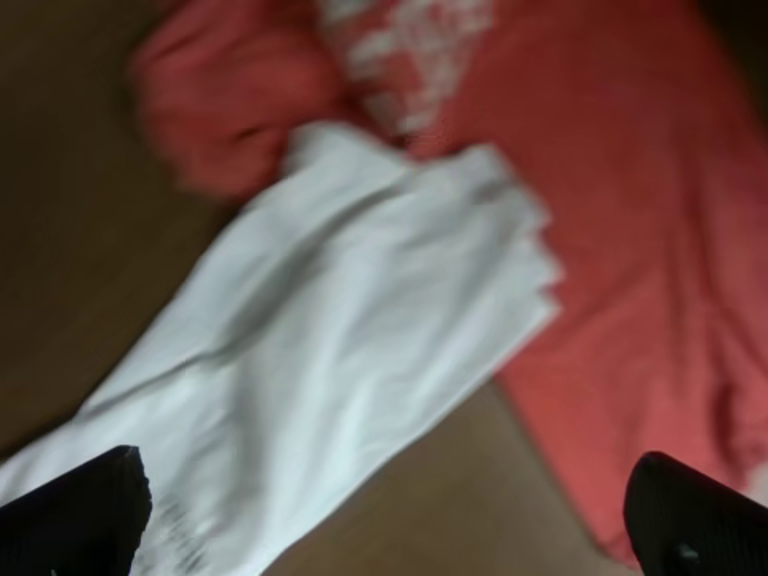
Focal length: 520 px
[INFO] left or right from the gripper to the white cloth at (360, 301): left
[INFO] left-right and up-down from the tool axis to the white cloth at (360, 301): left by 1.6 cm, down by 6.4 cm
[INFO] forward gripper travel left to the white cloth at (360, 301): 20.3 cm
